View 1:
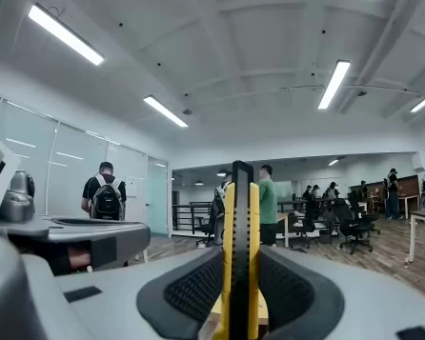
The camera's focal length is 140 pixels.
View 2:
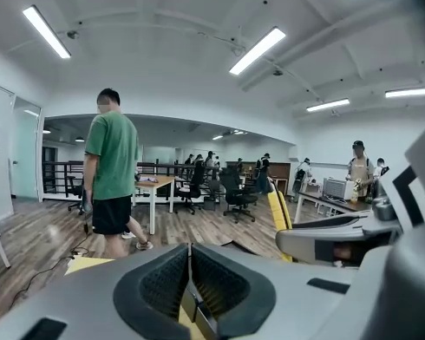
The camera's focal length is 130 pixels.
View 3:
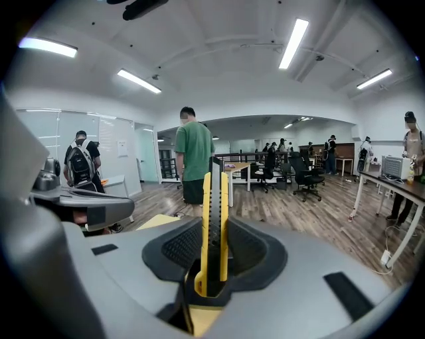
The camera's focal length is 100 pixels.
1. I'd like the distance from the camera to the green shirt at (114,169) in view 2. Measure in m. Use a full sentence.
The green shirt at (114,169) in view 2 appears at a camera distance of 0.70 m.
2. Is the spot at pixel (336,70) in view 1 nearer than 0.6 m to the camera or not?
No.
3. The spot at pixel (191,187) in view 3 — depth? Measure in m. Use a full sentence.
From the look of it, the spot at pixel (191,187) in view 3 is 1.01 m from the camera.
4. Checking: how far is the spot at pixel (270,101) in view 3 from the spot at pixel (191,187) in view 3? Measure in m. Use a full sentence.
The vector from the spot at pixel (270,101) in view 3 to the spot at pixel (191,187) in view 3 has a length of 3.42 m.
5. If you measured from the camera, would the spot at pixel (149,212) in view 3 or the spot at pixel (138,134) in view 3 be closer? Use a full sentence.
For the spot at pixel (149,212) in view 3 versus the spot at pixel (138,134) in view 3, closer to the camera is the spot at pixel (149,212) in view 3.
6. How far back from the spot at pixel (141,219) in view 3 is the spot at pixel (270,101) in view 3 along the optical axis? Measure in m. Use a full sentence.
Subtracting the depth of the spot at pixel (141,219) in view 3 from that of the spot at pixel (270,101) in view 3 gives 1.10 m.
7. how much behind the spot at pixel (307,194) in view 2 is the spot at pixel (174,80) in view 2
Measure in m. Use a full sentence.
From the camera, the spot at pixel (174,80) in view 2 is more distant than the spot at pixel (307,194) in view 2 by 1.09 m.
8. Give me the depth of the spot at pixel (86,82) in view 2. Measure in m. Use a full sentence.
The spot at pixel (86,82) in view 2 is at a depth of 2.00 m.
